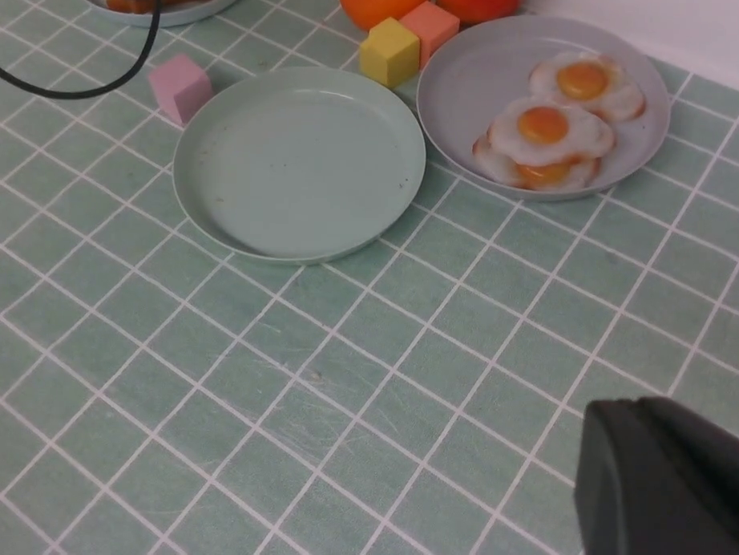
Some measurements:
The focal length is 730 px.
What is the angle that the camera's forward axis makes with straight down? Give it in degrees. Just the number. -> 33
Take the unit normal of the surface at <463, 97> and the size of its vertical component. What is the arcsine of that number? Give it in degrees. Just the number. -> 84
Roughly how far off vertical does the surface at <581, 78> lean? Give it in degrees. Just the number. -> 88
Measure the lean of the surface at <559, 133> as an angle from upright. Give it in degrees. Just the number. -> 80
